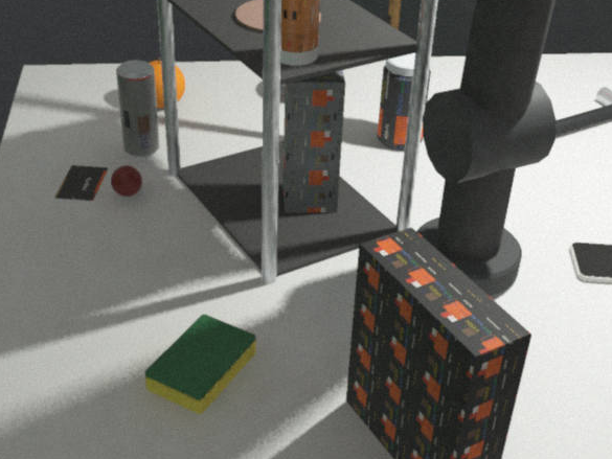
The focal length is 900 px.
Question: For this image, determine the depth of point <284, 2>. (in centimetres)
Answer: 95.3cm

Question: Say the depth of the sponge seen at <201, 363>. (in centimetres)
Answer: 95.1cm

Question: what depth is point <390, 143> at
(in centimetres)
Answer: 136.9cm

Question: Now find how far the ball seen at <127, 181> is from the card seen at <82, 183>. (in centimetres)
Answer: 8.8cm

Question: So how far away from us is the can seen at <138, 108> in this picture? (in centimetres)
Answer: 128.5cm

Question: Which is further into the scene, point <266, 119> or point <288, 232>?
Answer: point <288, 232>

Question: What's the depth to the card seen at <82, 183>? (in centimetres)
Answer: 127.1cm

